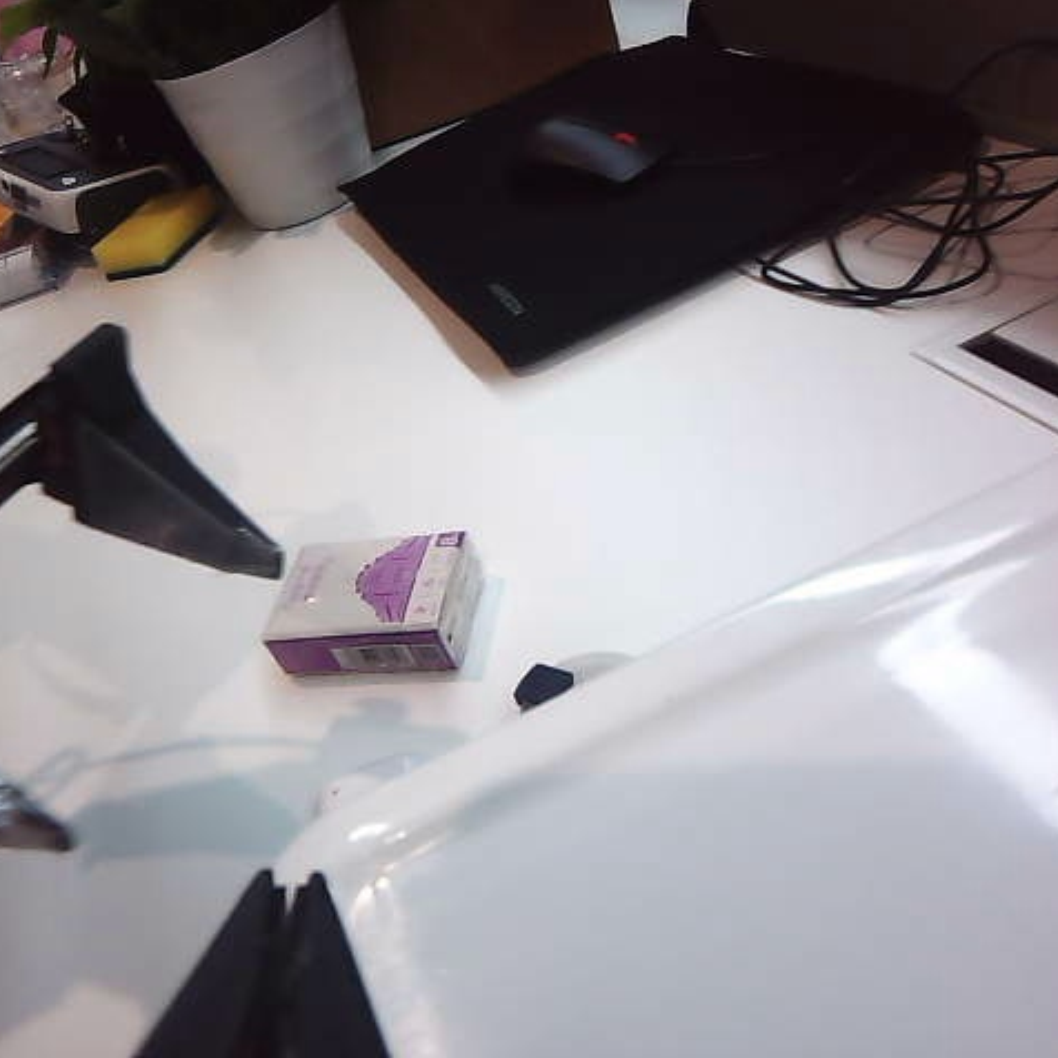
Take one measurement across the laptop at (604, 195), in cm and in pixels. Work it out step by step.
Actual span ≈ 29.8 cm
Endpoints: (420, 280), (860, 78)
Span in pixels = sqrt((860 - 420)^2 + (280 - 78)^2) = 484 px
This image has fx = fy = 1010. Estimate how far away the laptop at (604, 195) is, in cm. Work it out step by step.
Depth = focal length * actual span / span in pixels = 1010 * 29.8 / 484 = 62.2 cm
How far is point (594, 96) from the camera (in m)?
0.77
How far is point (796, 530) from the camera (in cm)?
38.0
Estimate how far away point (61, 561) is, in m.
0.55
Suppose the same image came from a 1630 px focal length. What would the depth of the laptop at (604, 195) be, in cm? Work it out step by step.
Depth = focal length * actual span / span in pixels = 1630 * 29.8 / 484 = 100.4 cm
